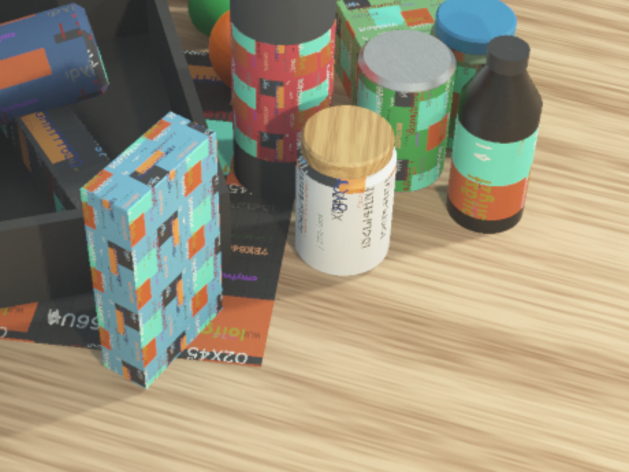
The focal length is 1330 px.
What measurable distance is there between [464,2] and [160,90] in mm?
268

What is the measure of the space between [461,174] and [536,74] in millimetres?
211

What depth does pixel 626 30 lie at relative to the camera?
1209 mm

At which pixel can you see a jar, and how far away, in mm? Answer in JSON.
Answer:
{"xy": [21, 67], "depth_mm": 1008}

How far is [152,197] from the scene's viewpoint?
804 mm

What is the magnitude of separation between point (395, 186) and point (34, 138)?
277 millimetres

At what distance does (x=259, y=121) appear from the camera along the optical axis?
0.985 meters

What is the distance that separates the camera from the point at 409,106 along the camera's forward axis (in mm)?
981

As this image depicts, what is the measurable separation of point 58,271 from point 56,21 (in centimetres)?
20.2

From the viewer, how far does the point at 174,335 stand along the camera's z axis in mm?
907

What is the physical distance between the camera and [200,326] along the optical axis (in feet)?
3.073

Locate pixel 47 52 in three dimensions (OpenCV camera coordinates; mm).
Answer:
(-201, -138, 1009)

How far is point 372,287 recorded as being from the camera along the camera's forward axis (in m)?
0.978

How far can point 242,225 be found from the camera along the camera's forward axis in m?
1.017

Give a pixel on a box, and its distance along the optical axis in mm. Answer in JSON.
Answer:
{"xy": [155, 246], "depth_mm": 832}

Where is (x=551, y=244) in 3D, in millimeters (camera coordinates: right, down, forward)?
(181, 6, 1013)
